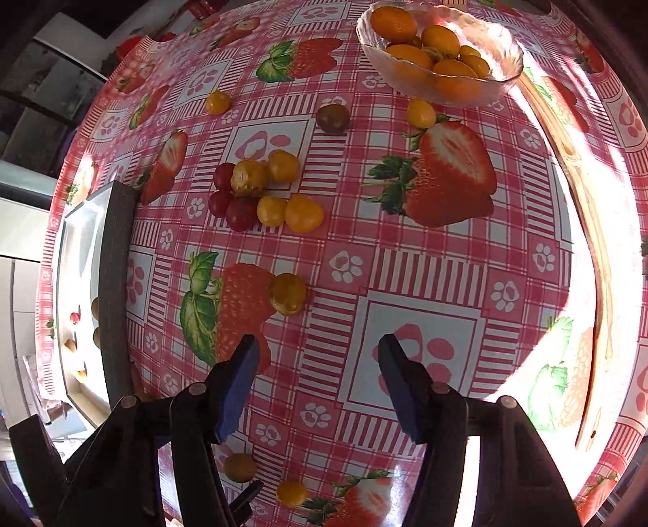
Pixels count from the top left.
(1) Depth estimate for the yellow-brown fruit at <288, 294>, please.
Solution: Roughly 13.3 centimetres
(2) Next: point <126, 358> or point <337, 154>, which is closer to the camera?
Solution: Point <337, 154>
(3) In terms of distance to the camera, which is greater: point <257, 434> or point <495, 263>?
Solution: Point <257, 434>
